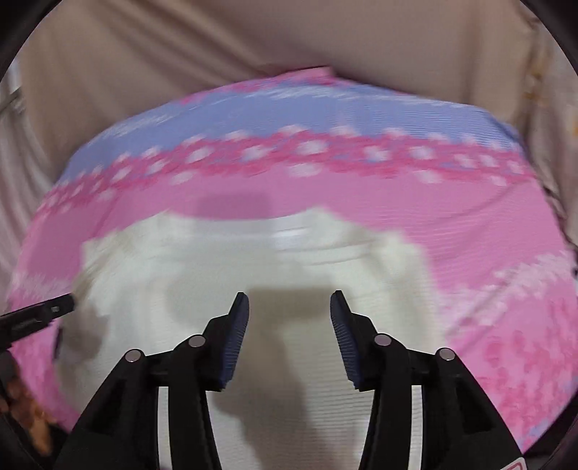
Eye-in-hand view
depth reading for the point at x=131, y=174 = 34cm
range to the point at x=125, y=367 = 6cm
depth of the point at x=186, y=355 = 7cm
